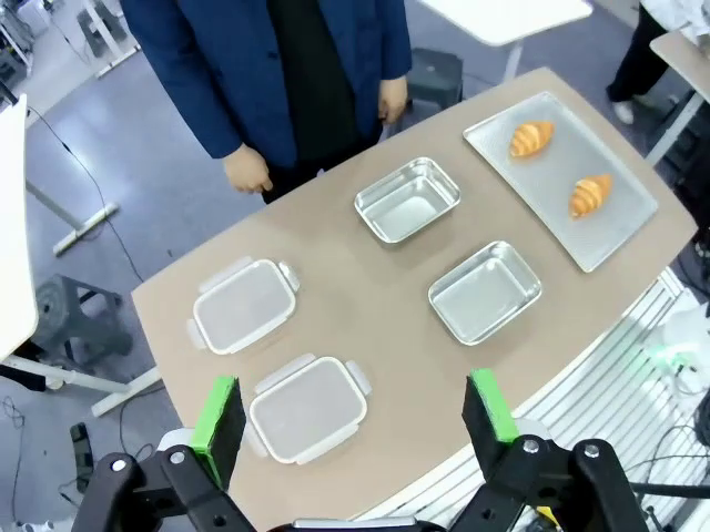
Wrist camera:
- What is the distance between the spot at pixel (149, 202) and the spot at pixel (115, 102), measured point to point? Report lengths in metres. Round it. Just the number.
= 1.1
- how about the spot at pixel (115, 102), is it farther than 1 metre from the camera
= Yes
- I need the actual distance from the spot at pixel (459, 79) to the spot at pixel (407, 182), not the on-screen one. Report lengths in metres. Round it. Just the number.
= 1.0
